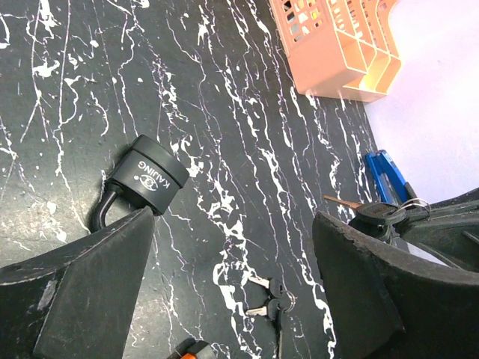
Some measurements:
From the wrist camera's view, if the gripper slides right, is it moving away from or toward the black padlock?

Away from.

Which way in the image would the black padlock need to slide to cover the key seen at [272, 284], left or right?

Right.

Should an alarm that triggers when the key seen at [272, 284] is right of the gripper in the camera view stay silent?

No.

